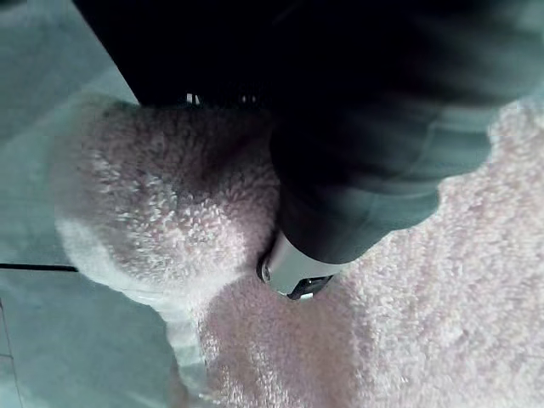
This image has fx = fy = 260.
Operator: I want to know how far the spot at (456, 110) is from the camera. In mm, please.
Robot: Around 55 mm.
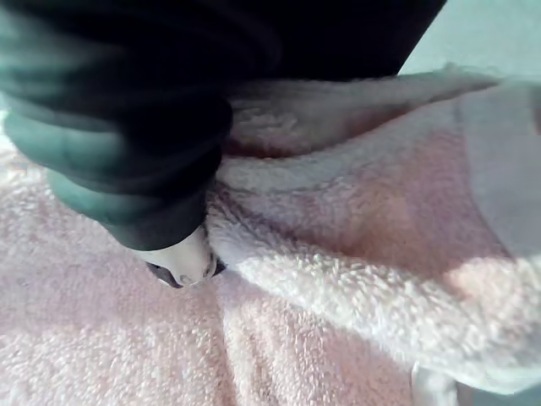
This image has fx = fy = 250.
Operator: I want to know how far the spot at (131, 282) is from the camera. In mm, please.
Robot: Around 109 mm.
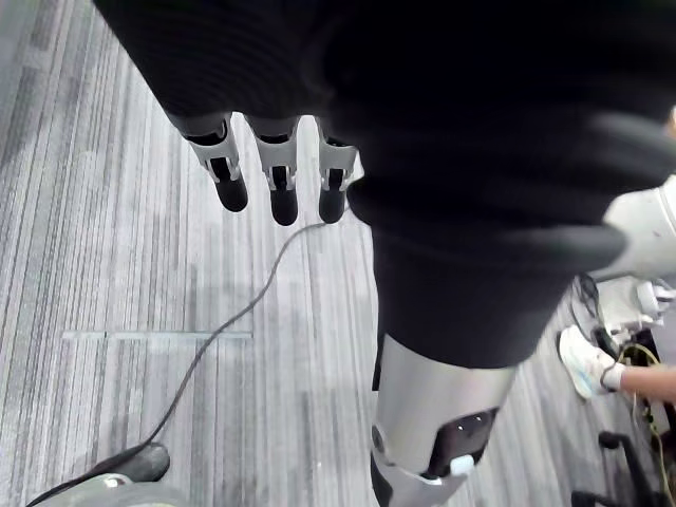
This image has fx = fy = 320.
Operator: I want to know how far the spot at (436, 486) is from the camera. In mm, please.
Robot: Around 114 mm.
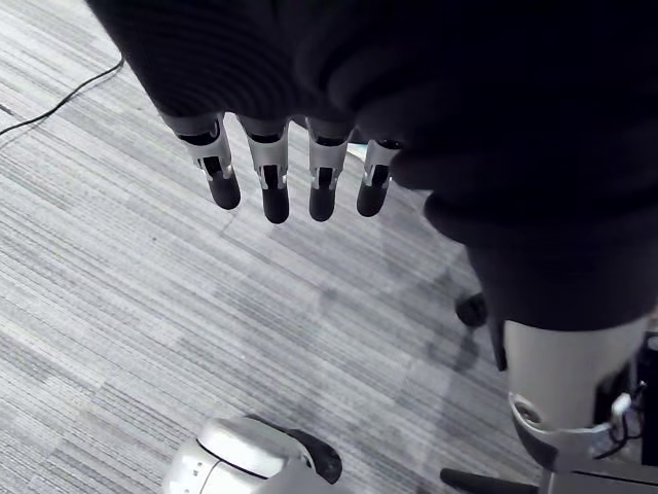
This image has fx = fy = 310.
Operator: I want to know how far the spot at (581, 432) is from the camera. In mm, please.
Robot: Around 79 mm.
